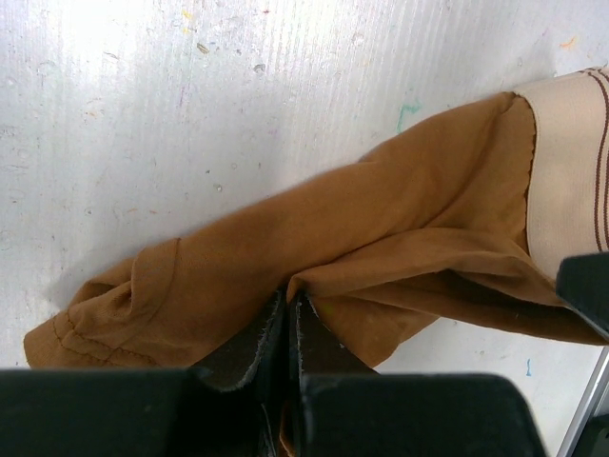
What's the distance to the surface at <329, 23> from the camera position? Answer: The camera is 12.4 centimeters from the surface at <329, 23>.
What's the distance to the surface at <113, 184> from the camera position? Answer: The camera is 11.3 centimeters from the surface at <113, 184>.
What's the distance to the surface at <337, 169> from the camera position? Answer: The camera is 13.8 centimeters from the surface at <337, 169>.
What's the distance to the surface at <299, 279> from the camera position? Answer: The camera is 13.5 centimeters from the surface at <299, 279>.
